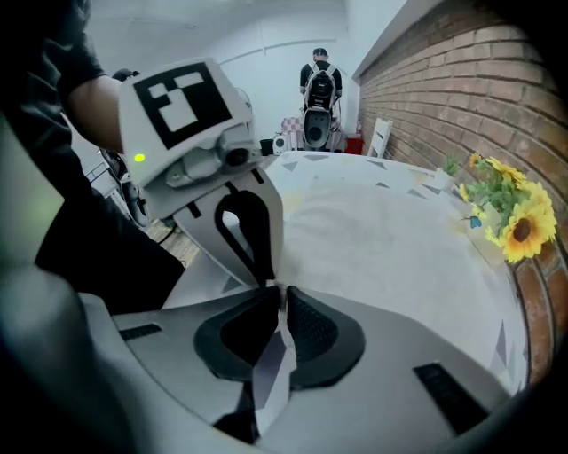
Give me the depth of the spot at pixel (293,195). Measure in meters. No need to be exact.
roughly 0.25 m
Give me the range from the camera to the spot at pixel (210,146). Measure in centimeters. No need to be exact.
roughly 10 cm
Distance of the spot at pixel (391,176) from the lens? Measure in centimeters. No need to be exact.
roughly 29 cm
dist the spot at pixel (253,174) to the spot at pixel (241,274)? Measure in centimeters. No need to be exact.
roughly 10 cm
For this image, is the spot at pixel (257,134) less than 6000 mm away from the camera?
yes
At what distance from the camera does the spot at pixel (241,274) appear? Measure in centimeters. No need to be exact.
roughly 12 cm
